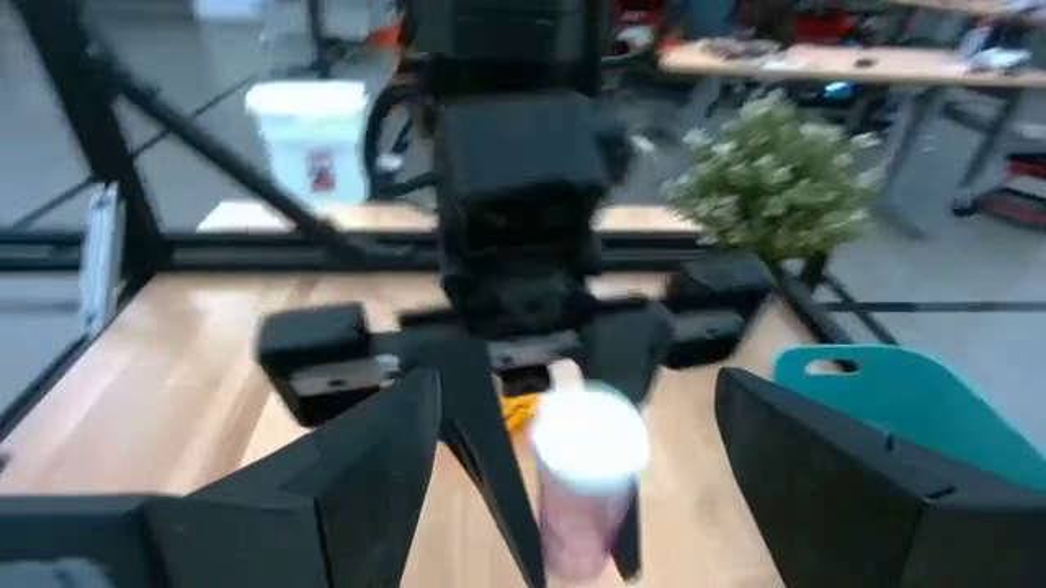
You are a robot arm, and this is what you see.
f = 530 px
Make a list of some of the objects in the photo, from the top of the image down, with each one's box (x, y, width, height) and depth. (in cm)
wooden workbench: [660, 41, 386, 47], 228.4 cm
white plastic bucket: [245, 80, 123, 126], 205.2 cm
green potted plant: [662, 91, 219, 177], 45.3 cm
wooden workbench: [0, 206, 811, 382], 44.4 cm
teal cutting board: [773, 345, 273, 147], 42.1 cm

